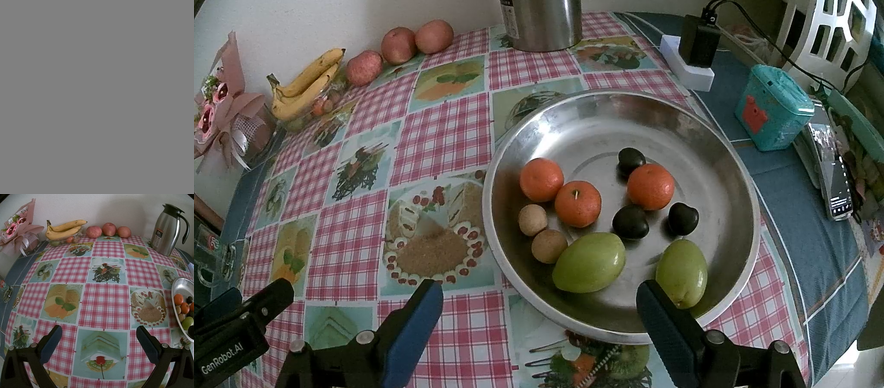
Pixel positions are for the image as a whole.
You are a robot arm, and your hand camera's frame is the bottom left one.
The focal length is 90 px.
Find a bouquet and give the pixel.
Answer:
(18, 232)

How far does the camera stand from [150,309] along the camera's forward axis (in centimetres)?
20.6

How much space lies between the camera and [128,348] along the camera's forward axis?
0.528 feet

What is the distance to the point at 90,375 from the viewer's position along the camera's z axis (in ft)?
0.428

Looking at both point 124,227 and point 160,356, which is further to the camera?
point 124,227

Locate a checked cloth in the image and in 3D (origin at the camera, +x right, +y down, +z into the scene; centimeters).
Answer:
(107, 298), at (2.7, 1.9, 23.1)

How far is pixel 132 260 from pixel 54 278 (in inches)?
10.95

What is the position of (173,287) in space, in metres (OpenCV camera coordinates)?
(0.221, -0.017, 0.200)

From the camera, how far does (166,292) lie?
227 millimetres

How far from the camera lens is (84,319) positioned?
0.670ft

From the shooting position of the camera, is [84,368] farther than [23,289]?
No

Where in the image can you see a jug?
(167, 229)

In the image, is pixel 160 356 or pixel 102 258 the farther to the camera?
pixel 102 258

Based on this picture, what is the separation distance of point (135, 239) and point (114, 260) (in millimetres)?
235

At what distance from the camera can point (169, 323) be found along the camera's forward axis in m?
0.178

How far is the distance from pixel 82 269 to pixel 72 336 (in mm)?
202

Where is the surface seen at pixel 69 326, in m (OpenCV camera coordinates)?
(-0.065, 0.082, 0.197)

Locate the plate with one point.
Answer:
(186, 286)

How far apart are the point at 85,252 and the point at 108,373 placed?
15.29 inches

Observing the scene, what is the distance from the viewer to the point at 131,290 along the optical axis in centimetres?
23.9

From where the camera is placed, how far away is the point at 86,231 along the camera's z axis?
38.3cm
